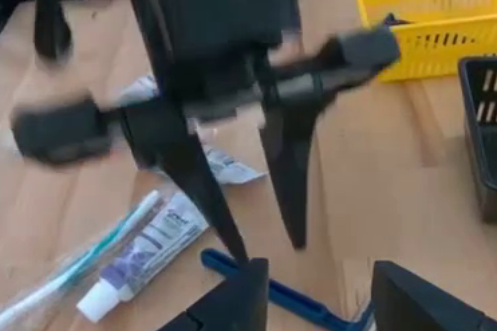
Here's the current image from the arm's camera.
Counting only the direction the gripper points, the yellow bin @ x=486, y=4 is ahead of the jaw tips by 0.347 metres.
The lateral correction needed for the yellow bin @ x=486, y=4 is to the right.
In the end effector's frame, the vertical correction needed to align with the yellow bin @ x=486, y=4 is 0.086 metres up.
